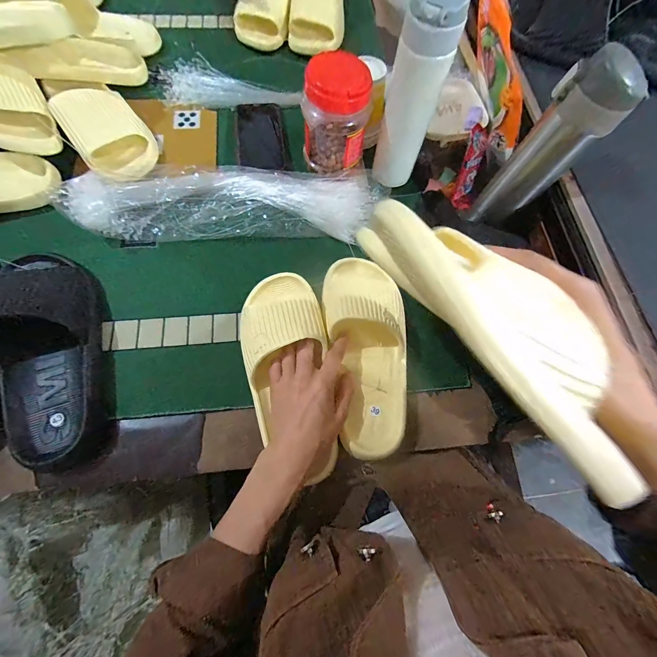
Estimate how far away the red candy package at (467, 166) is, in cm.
47.7
